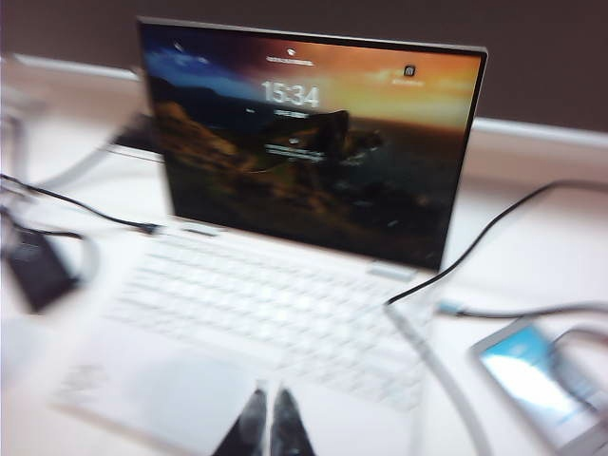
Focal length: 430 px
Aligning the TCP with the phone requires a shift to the right.
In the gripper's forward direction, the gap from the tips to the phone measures 15.8 centimeters.
